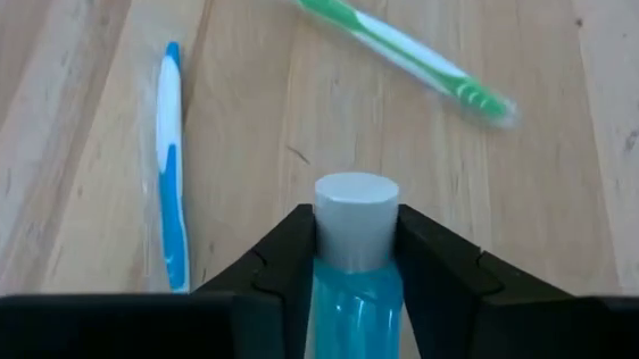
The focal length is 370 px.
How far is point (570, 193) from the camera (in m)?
0.153
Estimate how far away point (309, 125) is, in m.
0.171
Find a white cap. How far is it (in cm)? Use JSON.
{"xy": [356, 195], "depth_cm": 9.1}
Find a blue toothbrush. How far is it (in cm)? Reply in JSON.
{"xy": [169, 78], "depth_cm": 17.9}
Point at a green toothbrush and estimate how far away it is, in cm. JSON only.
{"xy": [407, 52], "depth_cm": 17.1}
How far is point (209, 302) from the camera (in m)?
0.035
